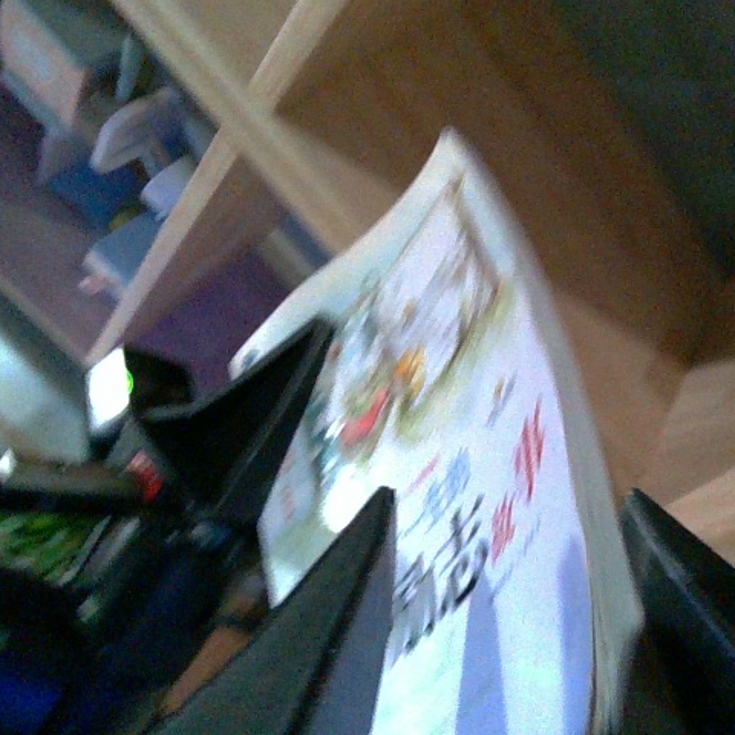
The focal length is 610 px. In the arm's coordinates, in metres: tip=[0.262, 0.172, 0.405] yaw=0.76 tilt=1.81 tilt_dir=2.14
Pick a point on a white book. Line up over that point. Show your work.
White book: at (473, 636)
Spot straight below the gripper: (551, 574)
Offset right in the image ~ -0.021 m
Offset up in the image ~ 0.011 m (as if seen from straight overhead; perspective puts the point's pixel below the landing spot)
Image right, in the arm's axes = (cos(yaw), sin(yaw)) = (cos(0.76), sin(0.76)) = (0.725, 0.689)
Image up, in the arm's axes = (-sin(yaw), cos(yaw)) = (-0.689, 0.725)
Move = offset right * image right + offset up * image up = -0.021 * (0.725, 0.689) + 0.011 * (-0.689, 0.725) = (-0.023, -0.006) m
Target = tip + move = (0.262, 0.172) + (-0.023, -0.006) = (0.239, 0.166) m
Length of the move = sqrt((-0.023)**2 + (-0.006)**2) = 0.024 m
Lined up before moving (within 0.02 m)? 0.024 >= 0.02, so no
